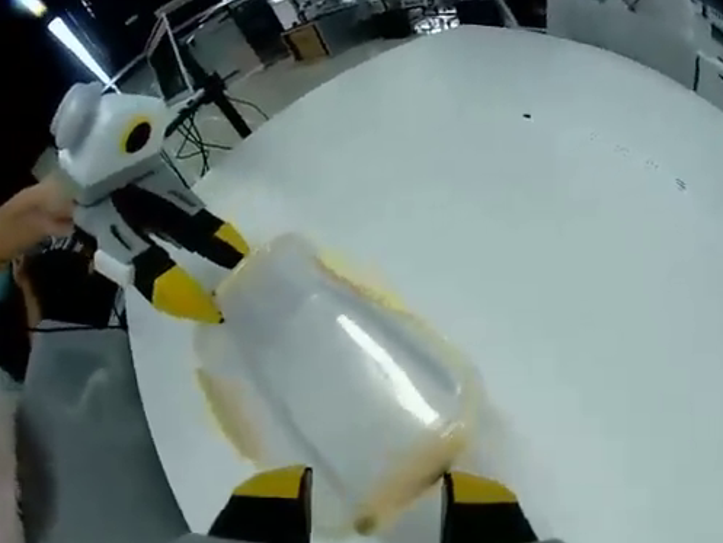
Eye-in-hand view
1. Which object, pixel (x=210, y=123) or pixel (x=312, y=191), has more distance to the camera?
pixel (x=210, y=123)
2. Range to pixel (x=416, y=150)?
approx. 33.9 cm
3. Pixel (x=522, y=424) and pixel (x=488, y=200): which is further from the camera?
pixel (x=488, y=200)
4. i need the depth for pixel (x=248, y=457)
approx. 20.0 cm
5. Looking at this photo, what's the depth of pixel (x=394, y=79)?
approx. 51.5 cm
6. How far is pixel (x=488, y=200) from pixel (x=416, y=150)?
approx. 12.1 cm
